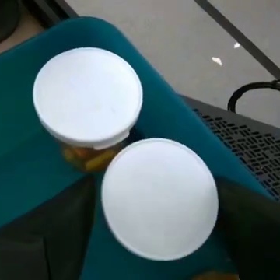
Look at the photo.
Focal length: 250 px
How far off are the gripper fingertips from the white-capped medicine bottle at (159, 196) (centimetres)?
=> My estimate: 2.3 cm.
